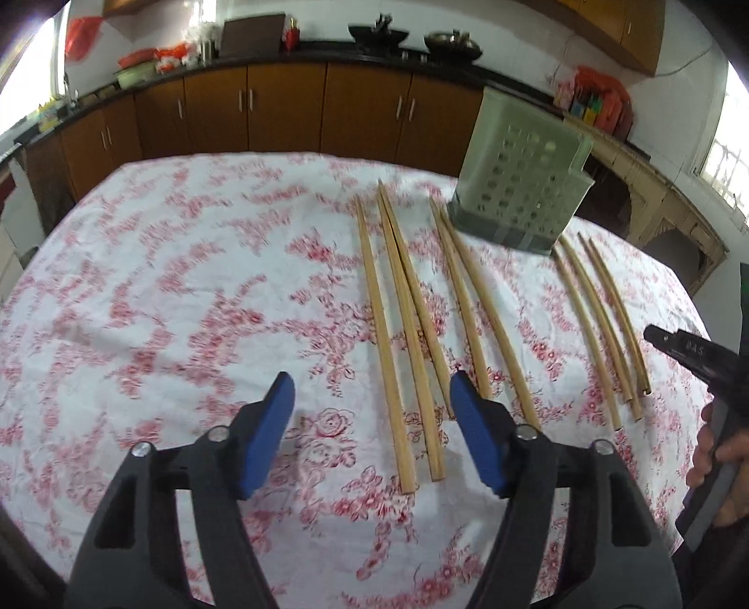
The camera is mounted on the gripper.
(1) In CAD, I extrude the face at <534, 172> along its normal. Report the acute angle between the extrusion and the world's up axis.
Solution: 87 deg
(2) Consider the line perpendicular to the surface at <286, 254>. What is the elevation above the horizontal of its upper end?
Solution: 90 deg
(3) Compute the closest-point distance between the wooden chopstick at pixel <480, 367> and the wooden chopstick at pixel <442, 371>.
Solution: 0.7in
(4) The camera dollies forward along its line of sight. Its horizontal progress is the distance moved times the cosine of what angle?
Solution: 49 deg
